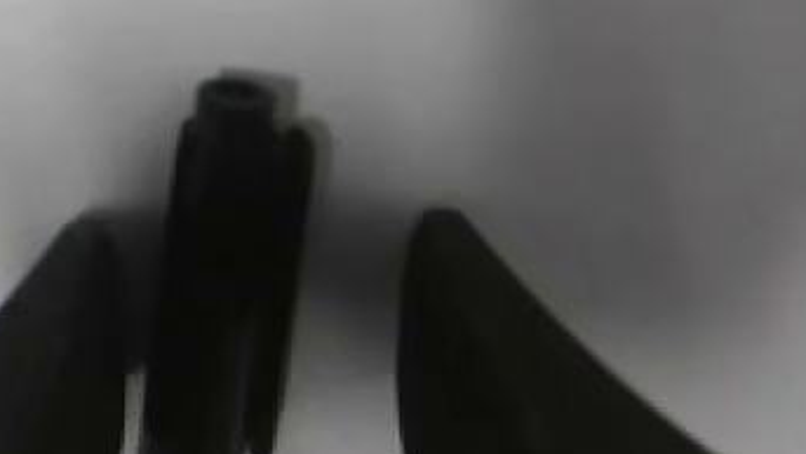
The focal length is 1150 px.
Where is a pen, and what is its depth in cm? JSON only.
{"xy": [243, 170], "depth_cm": 10.6}
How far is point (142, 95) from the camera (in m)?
0.110
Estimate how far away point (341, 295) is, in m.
0.119
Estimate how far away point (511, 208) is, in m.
0.116
